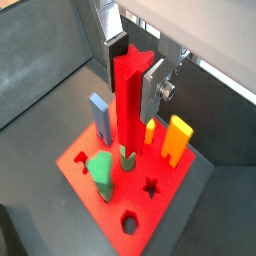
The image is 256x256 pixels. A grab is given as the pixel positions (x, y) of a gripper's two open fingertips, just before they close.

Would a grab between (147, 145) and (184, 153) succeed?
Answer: No

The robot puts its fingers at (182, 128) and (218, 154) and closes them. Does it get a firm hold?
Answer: No

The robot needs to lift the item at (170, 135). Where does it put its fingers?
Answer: [[160, 125], [195, 148]]

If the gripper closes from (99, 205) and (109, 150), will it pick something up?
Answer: Yes

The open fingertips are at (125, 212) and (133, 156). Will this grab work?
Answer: No

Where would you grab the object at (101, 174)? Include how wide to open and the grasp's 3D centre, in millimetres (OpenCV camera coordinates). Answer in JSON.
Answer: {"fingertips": [[85, 183], [120, 165]], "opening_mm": 63, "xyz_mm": [-38, 60, 269]}

